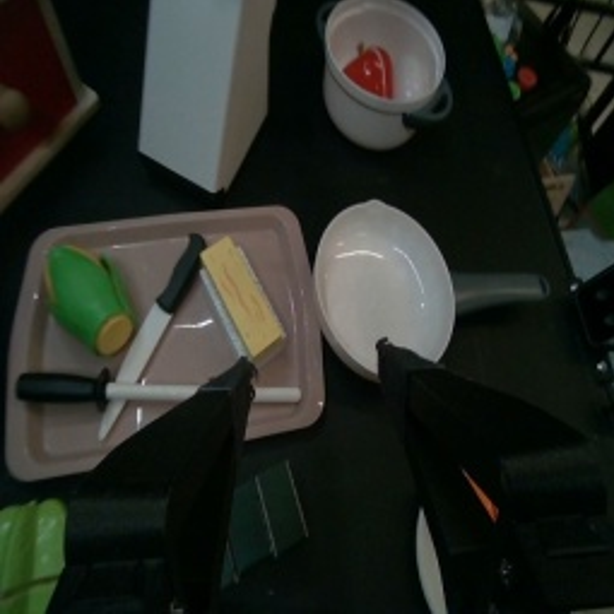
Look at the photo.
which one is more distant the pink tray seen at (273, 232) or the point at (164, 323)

pink tray seen at (273, 232)

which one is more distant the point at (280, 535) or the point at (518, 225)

point at (518, 225)

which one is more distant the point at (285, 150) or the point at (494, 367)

point at (285, 150)

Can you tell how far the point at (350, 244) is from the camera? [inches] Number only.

13.7

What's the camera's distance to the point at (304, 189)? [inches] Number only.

15.1

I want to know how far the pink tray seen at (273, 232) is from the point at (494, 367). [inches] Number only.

8.7

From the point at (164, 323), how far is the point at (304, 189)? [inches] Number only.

6.7

